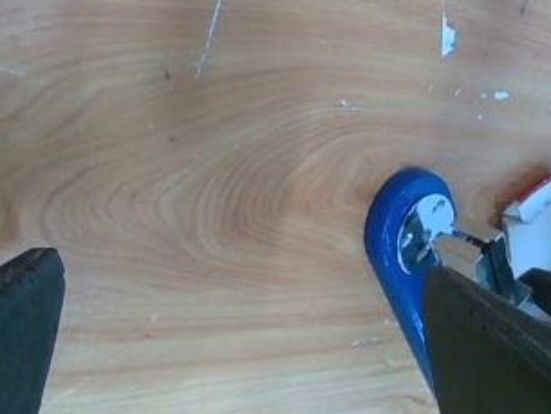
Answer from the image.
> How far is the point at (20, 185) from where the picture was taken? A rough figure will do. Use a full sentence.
From where the picture was taken, the point at (20, 185) is about 15 cm away.
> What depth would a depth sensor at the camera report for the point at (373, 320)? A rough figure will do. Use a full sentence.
From where the picture was taken, the point at (373, 320) is about 25 cm away.
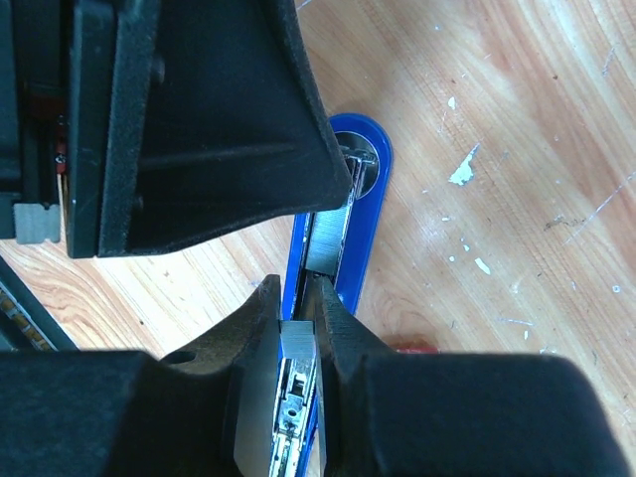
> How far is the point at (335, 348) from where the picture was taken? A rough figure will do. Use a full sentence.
From where the picture was taken, the point at (335, 348) is about 8 cm away.
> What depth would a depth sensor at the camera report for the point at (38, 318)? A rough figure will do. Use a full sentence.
From where the picture was taken, the point at (38, 318) is about 24 cm away.
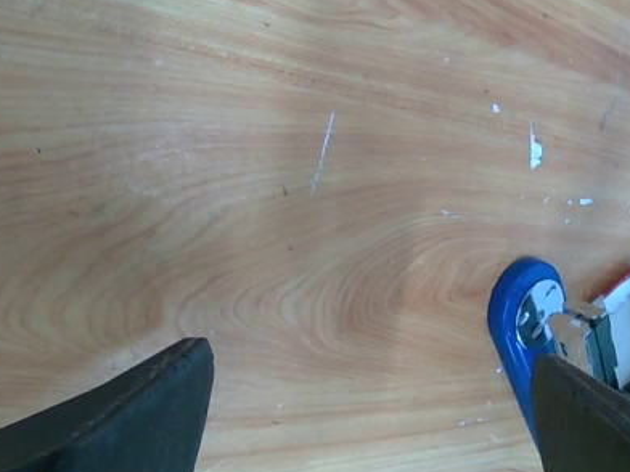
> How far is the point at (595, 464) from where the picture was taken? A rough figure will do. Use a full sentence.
From where the picture was taken, the point at (595, 464) is about 10 cm away.
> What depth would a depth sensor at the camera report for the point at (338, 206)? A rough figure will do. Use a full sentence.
From where the picture was taken, the point at (338, 206) is about 19 cm away.
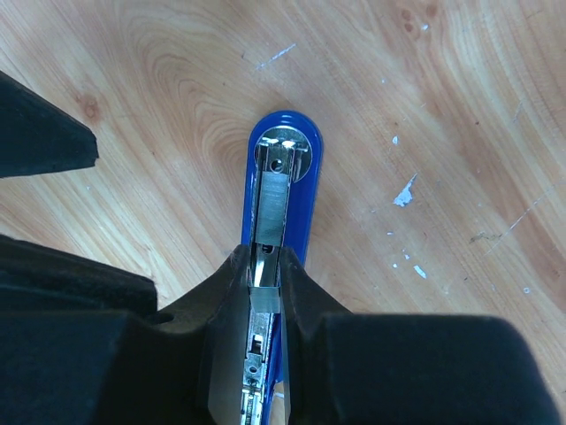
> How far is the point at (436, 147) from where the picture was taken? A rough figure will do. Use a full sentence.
From where the picture was taken, the point at (436, 147) is about 17 cm away.
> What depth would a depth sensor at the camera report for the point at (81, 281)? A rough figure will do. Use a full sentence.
From where the picture was taken, the point at (81, 281) is about 6 cm away.
